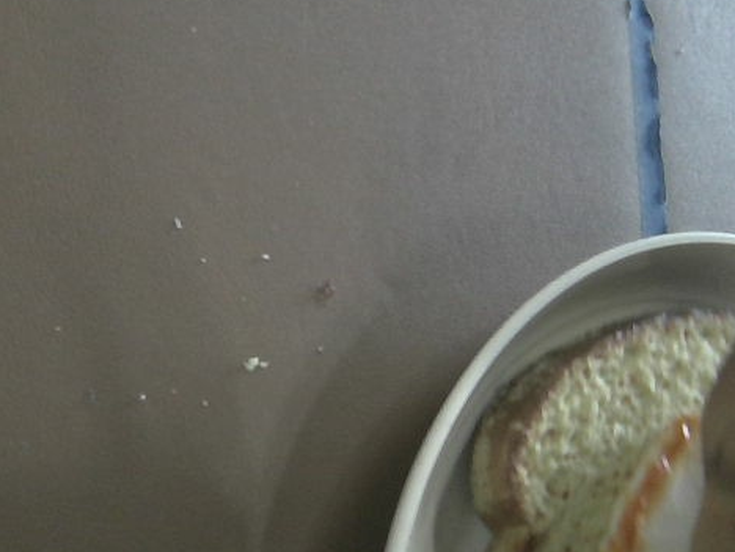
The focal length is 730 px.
**What is the distance between the camera and point (18, 62)?**
14.6 centimetres

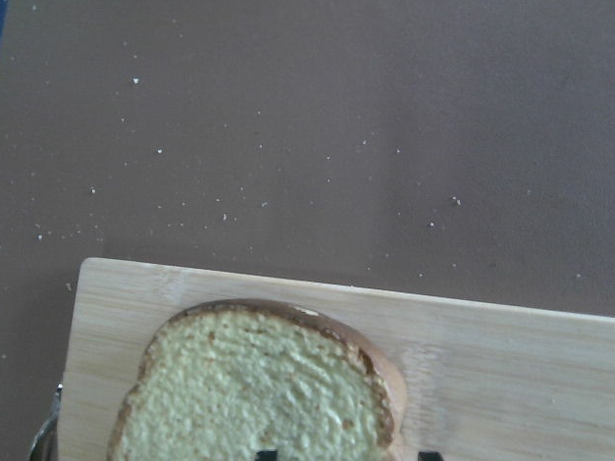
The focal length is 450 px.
**What is the distance between the camera and point (582, 144)?**
17.9 centimetres

